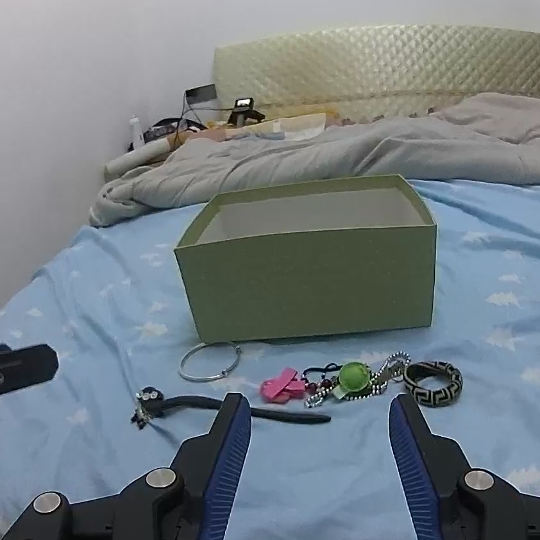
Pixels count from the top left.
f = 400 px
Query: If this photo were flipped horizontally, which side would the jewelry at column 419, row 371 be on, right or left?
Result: left
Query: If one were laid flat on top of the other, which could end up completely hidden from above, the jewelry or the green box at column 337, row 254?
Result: the jewelry
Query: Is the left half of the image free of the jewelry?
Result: yes
